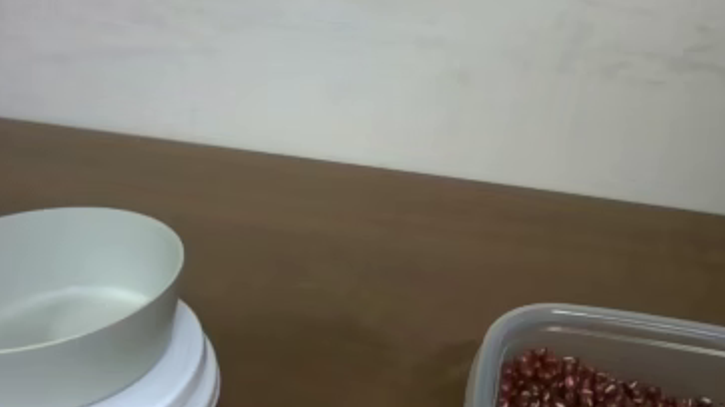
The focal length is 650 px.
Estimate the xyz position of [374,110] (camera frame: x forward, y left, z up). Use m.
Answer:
(0.628, -0.014, 0.087)

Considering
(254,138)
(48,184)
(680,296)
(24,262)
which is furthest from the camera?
(254,138)

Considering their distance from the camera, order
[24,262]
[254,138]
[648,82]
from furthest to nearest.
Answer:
[254,138], [648,82], [24,262]

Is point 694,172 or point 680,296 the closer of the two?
point 680,296

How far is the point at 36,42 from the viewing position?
27.45 inches

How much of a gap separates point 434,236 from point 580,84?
19.3 centimetres

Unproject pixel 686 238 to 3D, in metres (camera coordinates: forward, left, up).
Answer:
(0.529, -0.280, -0.029)

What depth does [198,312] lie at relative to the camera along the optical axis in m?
0.43

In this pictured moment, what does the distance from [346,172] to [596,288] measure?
0.900 feet

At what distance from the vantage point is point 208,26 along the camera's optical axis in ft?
2.10

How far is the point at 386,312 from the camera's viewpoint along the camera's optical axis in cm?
42.8

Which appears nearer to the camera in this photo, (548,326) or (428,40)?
(548,326)

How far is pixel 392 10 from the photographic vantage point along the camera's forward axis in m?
0.59

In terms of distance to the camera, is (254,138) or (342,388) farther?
(254,138)

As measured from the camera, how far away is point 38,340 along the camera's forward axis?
13.10 inches

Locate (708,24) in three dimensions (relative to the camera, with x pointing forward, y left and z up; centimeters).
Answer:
(51.6, -28.8, 15.0)

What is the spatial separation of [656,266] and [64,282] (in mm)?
407

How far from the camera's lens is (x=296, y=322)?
1.375 feet

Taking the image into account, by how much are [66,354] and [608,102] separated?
47.2 centimetres

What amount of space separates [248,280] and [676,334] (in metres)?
0.29

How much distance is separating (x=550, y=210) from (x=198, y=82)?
361mm

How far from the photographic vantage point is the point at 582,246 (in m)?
0.51

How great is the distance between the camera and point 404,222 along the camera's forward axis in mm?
547
